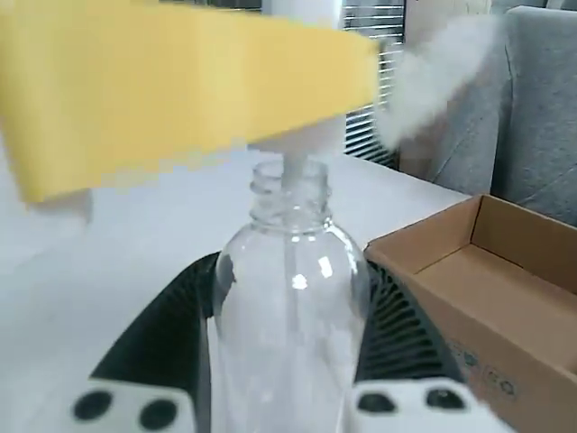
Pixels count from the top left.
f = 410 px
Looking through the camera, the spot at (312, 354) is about 11.6 centimetres away.
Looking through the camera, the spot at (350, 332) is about 12.0 centimetres away.
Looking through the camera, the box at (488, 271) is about 39.1 centimetres away.
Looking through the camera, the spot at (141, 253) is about 36.7 centimetres away.
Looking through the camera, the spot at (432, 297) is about 28.7 centimetres away.
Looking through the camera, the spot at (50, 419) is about 6.8 centimetres away.
